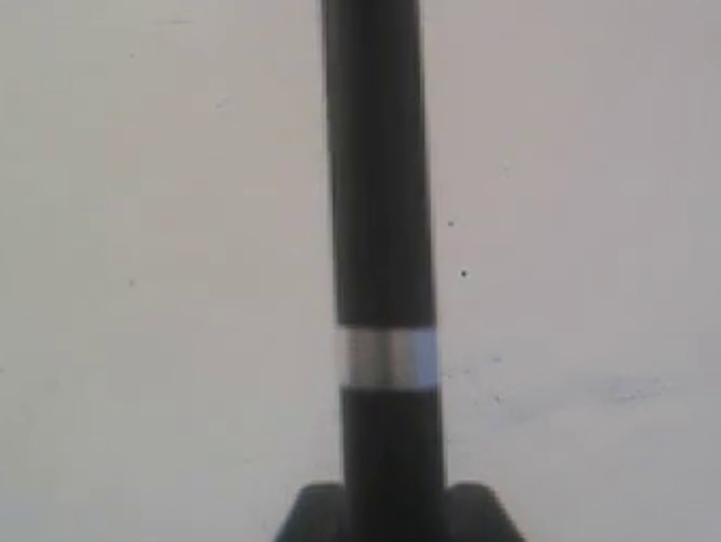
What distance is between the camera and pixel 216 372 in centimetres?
34.2

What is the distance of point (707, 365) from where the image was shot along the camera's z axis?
0.307 meters

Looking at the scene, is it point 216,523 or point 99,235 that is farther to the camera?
point 99,235

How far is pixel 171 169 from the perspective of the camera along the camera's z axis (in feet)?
1.342

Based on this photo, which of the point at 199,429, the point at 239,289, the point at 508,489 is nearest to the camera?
the point at 508,489

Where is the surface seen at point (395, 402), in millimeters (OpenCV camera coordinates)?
(3, 13, 100)

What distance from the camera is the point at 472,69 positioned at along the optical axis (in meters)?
0.412

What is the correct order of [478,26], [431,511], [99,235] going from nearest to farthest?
1. [431,511]
2. [99,235]
3. [478,26]

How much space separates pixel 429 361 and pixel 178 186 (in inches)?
12.29

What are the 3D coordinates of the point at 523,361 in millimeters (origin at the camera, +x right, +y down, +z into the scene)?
(50, 28, 321)

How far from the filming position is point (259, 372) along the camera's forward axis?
1.109 ft

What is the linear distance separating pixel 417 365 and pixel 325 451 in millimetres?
219

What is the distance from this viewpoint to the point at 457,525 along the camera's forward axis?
0.109m

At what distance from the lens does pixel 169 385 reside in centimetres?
34.2

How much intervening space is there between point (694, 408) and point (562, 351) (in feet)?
0.139

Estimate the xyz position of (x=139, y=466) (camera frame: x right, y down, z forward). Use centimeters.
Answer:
(-6.8, 6.0, 32.5)

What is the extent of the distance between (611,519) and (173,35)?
29.1cm

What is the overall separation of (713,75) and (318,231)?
154 millimetres

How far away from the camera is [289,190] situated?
0.389m

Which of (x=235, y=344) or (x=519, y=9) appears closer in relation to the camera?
(x=235, y=344)

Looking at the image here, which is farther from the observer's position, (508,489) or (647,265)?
(647,265)

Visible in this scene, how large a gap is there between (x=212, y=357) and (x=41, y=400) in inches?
2.29

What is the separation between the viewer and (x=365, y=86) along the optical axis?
10.2cm
